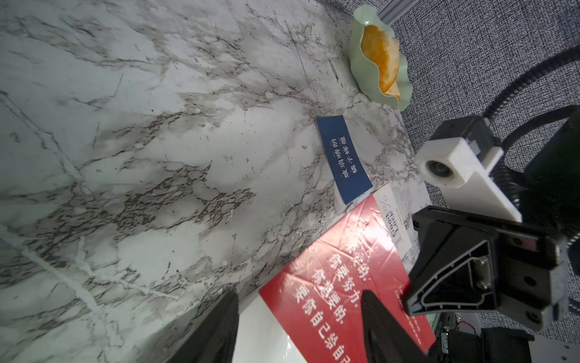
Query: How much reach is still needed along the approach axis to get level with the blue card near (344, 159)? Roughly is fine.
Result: Close to 11 in.
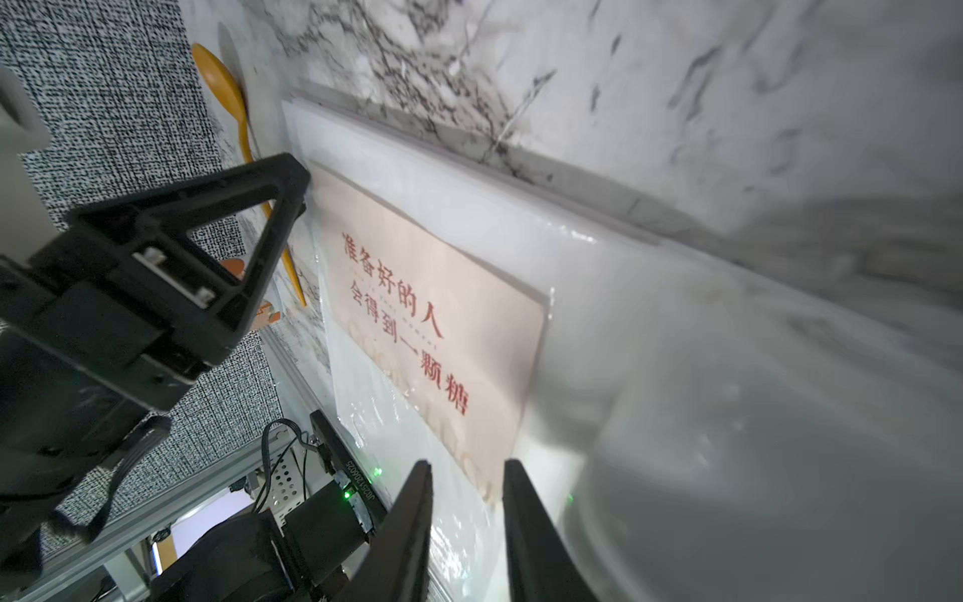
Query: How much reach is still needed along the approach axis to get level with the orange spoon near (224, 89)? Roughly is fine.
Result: Close to 8 in.
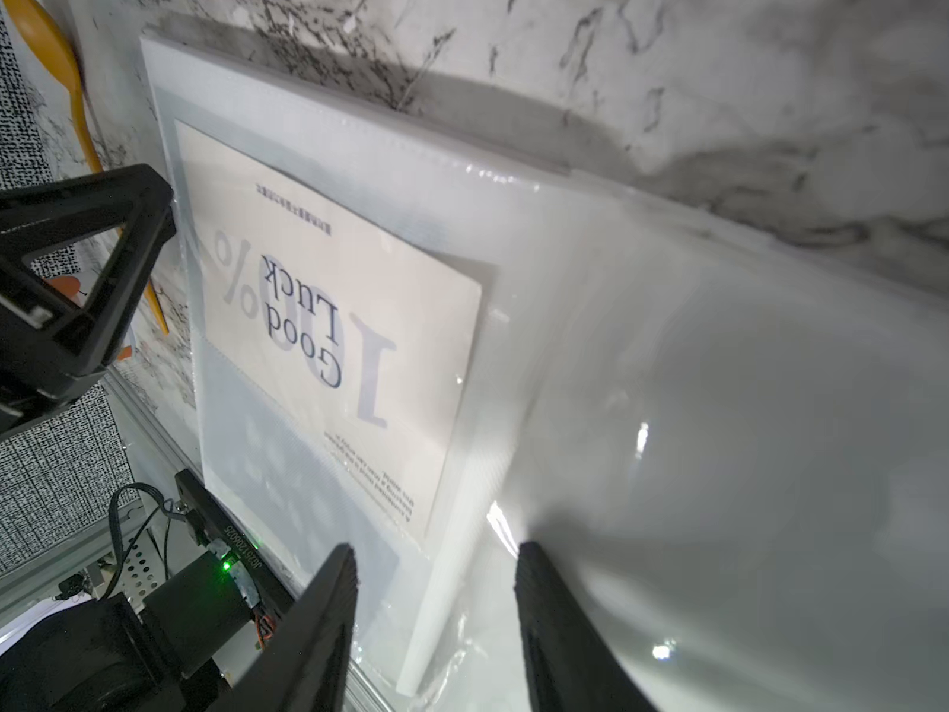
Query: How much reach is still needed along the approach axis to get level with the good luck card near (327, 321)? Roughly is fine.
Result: Close to 2 in.
